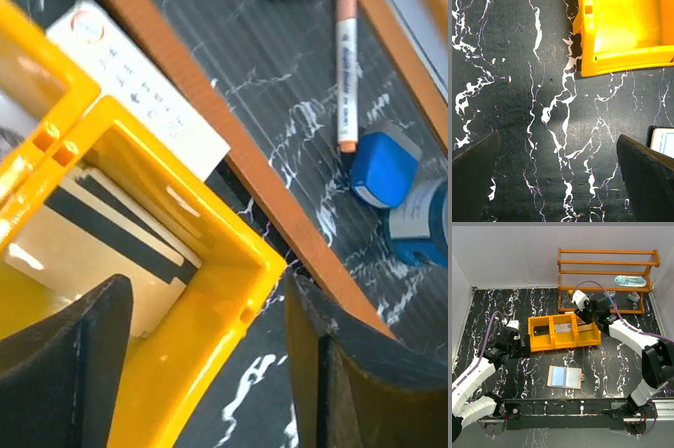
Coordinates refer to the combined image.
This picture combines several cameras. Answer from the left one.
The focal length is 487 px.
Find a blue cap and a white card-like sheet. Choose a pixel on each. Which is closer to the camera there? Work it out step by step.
Blue cap: at (382, 164), depth: about 33.6 cm
White card-like sheet: at (141, 89), depth: about 25.7 cm
Compare the depths: 25.7 < 33.6
Answer: white card-like sheet
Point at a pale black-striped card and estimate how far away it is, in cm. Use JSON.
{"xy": [102, 234], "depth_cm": 27.0}
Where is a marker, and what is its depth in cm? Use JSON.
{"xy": [345, 60], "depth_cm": 33.8}
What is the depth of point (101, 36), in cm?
24.8
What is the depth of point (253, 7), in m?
0.330
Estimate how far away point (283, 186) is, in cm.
31.5
